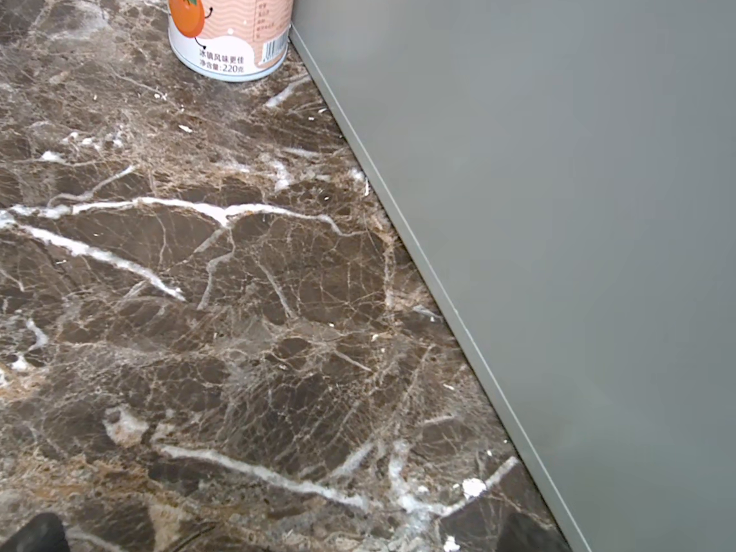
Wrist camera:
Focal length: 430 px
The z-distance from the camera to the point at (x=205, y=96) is 241 millimeters.
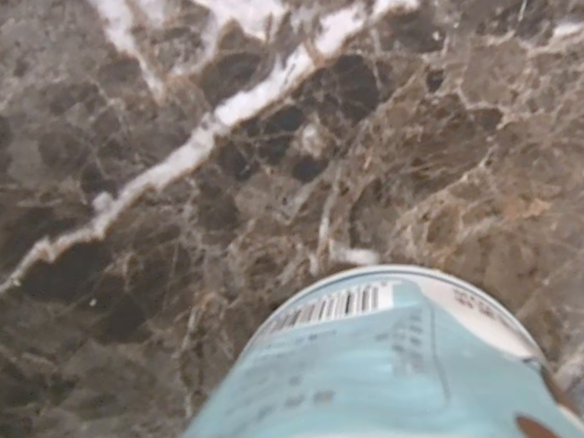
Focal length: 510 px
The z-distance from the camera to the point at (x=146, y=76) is 120 millimeters.
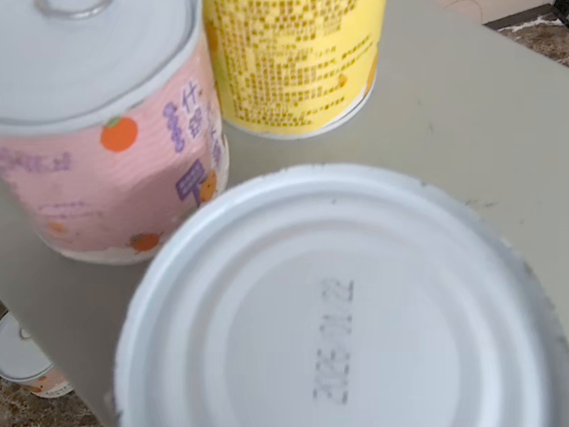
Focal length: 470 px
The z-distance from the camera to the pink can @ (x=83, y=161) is 117 millimeters.
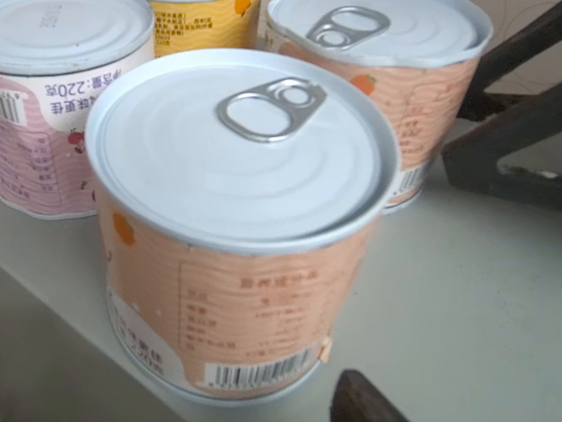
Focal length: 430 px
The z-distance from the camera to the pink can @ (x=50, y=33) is 128 millimeters.
